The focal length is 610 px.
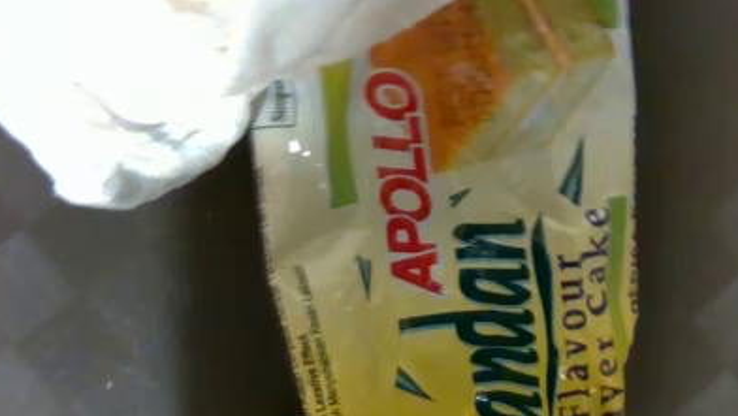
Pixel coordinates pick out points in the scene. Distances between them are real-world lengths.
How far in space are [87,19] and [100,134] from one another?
0.013m

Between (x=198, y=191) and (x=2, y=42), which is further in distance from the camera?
(x=198, y=191)

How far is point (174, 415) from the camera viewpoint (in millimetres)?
100

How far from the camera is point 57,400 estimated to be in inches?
3.92

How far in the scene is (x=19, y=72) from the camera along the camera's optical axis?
0.259 ft

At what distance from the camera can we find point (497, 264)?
8.3cm

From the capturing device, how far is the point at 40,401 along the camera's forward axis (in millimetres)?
99

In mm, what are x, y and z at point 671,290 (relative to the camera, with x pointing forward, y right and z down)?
(103, 54, 15)

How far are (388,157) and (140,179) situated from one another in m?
0.031

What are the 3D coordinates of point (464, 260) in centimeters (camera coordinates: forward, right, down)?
(8.4, 1.3, 0.7)

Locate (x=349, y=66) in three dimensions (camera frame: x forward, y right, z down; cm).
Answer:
(8.1, -0.2, -1.8)

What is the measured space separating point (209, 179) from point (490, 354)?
0.167 feet

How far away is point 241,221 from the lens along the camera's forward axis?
100mm

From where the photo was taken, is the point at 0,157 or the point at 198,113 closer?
the point at 198,113

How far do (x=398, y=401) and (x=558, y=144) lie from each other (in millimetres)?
42

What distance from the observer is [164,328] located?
0.328 feet

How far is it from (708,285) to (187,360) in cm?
9.0

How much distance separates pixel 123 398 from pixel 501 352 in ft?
0.199

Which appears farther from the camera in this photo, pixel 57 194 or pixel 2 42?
pixel 57 194

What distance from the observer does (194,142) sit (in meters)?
0.078

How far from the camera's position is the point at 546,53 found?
8.1 cm
